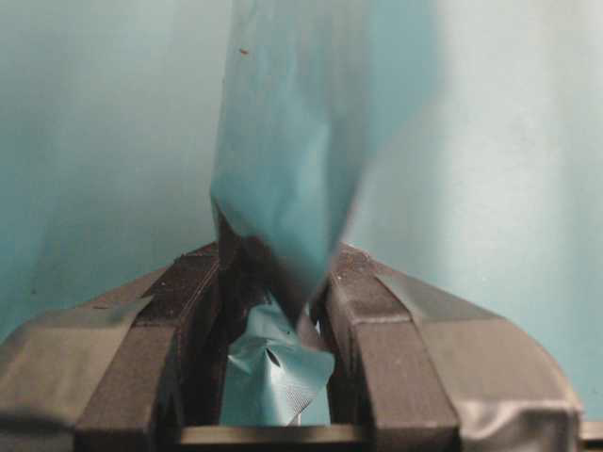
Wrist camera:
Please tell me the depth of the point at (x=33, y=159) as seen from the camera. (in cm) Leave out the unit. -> 16.8
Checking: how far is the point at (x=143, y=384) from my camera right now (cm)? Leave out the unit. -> 6.3
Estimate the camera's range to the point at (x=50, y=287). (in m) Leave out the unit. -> 0.158
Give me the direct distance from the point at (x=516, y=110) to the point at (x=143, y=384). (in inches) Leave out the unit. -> 6.9
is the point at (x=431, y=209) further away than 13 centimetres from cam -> Yes.
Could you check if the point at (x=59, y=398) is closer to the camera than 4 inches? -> Yes.
